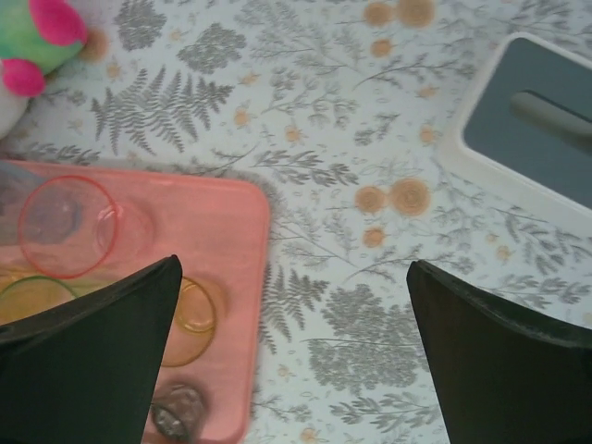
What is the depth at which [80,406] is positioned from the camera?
8.2 centimetres

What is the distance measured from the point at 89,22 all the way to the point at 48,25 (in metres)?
0.075

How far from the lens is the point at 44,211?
0.385 meters

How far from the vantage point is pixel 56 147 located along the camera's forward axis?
394 millimetres

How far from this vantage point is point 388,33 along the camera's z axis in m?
0.388

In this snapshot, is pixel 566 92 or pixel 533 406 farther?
pixel 566 92

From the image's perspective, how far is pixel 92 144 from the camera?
39.3cm

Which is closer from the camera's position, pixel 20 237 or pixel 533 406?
pixel 533 406

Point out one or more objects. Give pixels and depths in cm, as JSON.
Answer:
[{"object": "white-rimmed grey box", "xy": [527, 120], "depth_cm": 31.5}, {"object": "tray", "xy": [237, 240], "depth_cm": 37.1}]

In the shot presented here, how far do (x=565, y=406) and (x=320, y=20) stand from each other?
414 millimetres

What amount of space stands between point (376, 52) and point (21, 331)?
398mm

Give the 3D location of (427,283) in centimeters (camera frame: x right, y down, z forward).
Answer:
(4.6, 2.2, 12.7)

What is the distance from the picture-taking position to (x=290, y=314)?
36.6 cm

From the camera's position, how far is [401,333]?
359 mm

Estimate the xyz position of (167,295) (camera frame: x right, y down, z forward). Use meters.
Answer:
(-0.048, 0.028, 0.135)

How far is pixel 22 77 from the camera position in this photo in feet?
1.138

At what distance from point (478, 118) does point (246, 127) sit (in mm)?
224

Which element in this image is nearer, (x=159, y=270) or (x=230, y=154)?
(x=159, y=270)
